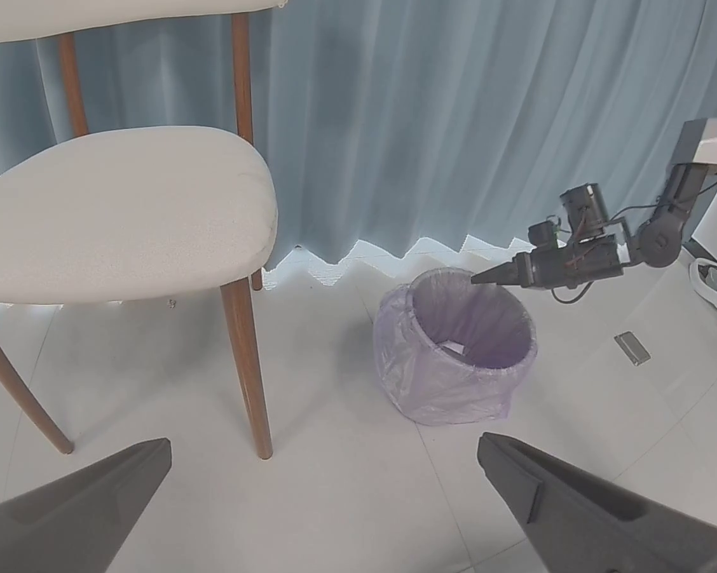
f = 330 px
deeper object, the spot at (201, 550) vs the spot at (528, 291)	The spot at (528, 291).
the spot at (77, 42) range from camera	349 millimeters.
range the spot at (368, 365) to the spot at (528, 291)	626 millimeters.
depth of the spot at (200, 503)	482 millimeters.
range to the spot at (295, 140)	663 millimeters.
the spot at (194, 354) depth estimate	661 millimeters.
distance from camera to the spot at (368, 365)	725 millimeters.
